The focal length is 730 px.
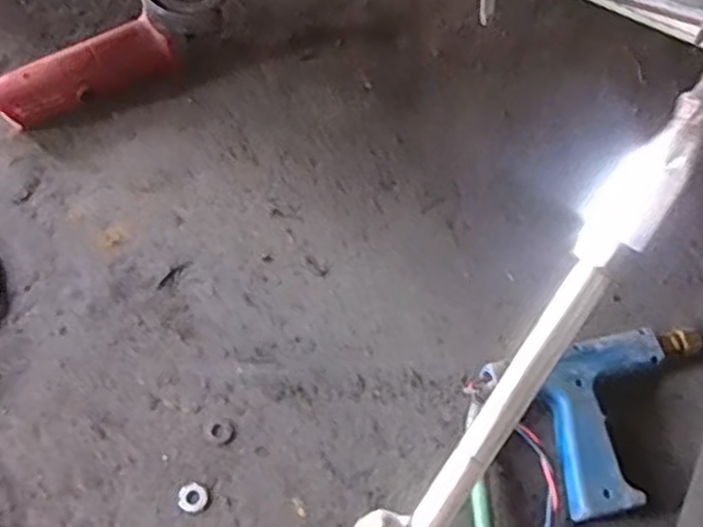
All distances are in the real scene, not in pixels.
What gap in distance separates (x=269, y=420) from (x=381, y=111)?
1.248ft

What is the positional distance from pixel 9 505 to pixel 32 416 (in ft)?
0.256

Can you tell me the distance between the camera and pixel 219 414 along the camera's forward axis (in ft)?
2.168

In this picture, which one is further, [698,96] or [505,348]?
[505,348]

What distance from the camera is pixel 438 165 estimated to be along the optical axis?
81.6 cm

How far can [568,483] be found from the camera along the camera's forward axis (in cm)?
64.3

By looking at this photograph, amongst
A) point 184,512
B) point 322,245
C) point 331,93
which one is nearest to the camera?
point 184,512

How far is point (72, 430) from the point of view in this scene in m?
0.642

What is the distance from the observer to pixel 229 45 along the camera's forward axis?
85.5 cm

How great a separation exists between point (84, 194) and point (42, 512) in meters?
0.320

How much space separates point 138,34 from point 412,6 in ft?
1.155

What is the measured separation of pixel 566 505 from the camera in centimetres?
63.9

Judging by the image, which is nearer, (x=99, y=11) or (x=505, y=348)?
(x=505, y=348)

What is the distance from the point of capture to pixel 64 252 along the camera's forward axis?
720mm

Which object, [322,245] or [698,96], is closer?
[698,96]

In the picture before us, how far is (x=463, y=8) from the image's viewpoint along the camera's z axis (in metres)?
0.934

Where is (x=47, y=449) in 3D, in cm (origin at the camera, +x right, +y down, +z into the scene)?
(-26.8, 16.4, 63.3)

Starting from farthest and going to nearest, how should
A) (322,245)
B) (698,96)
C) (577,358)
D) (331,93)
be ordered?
(331,93), (322,245), (577,358), (698,96)

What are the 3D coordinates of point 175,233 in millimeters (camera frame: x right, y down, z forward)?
(-182, -31, 746)

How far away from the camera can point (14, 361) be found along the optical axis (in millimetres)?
666

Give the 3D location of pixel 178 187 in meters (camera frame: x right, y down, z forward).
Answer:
(-0.184, -0.081, 0.767)

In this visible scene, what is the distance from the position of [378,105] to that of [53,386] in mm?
464

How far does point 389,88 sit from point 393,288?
0.847 feet
